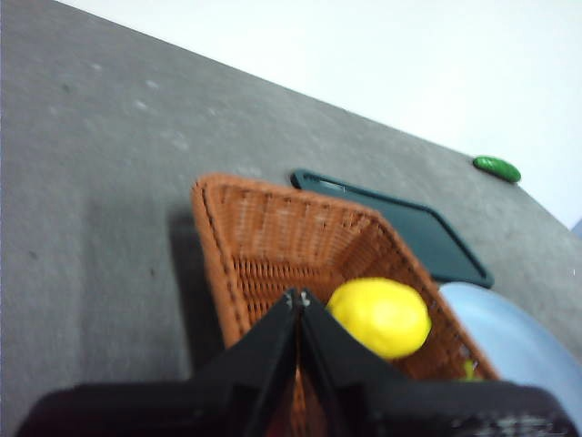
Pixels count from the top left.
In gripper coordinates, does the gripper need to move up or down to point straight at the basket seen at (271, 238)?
In the gripper's frame, pointing straight at the basket seen at (271, 238) requires the gripper to move down.
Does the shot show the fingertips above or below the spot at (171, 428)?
In the shot, the fingertips are above the spot at (171, 428).
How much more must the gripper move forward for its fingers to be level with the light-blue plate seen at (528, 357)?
Ignoring sideways offset, the light-blue plate seen at (528, 357) is ahead of the fingertips along the approach axis by 25.4 centimetres.
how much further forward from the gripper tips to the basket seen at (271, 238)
Only counting the approach direction, the basket seen at (271, 238) is forward of the fingertip plane by 20.6 centimetres.
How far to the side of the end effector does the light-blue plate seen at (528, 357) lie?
The left/right gap between the gripper fingers and the light-blue plate seen at (528, 357) measures 25.0 centimetres to the right.
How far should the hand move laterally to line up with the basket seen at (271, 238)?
The lateral offset of the basket seen at (271, 238) from the gripper fingertips is 2.2 centimetres to the left.
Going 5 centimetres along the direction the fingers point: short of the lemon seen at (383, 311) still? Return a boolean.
true
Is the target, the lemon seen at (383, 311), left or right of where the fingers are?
The lemon seen at (383, 311) is positioned to the gripper's right.
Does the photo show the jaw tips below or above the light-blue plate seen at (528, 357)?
In the photo, the jaw tips are above the light-blue plate seen at (528, 357).
